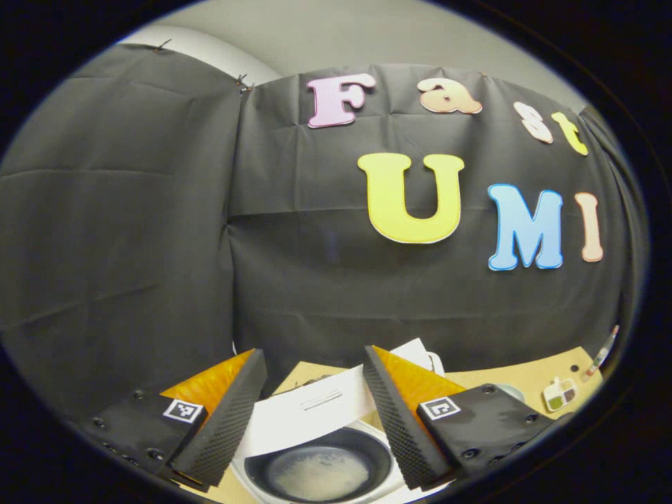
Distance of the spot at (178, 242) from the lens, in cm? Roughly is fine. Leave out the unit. 65
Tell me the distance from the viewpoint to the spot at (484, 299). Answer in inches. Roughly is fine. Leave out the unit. 25
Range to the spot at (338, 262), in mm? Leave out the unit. 760
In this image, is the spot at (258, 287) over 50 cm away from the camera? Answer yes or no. Yes.
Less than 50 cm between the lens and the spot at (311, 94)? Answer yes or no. No.
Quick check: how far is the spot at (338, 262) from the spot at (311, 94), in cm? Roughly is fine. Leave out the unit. 88
